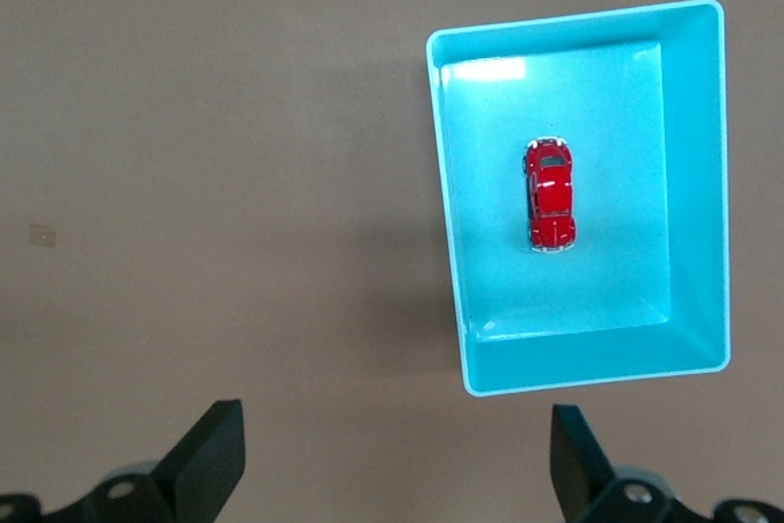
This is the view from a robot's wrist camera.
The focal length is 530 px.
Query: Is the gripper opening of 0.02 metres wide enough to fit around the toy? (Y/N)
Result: N.
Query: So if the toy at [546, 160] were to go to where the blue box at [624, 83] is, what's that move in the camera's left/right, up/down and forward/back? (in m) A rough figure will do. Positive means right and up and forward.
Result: +0.08, +0.08, +0.02
